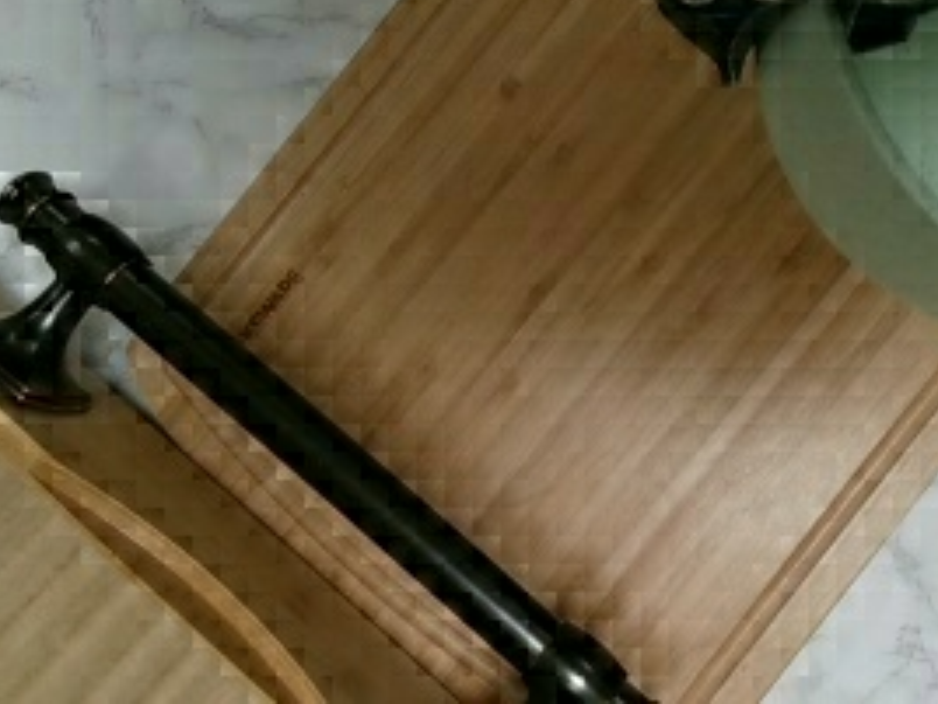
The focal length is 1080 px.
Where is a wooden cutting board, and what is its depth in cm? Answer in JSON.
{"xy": [554, 299], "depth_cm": 45.6}
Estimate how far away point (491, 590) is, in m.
0.374
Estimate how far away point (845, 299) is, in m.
0.445
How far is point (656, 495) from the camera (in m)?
0.442
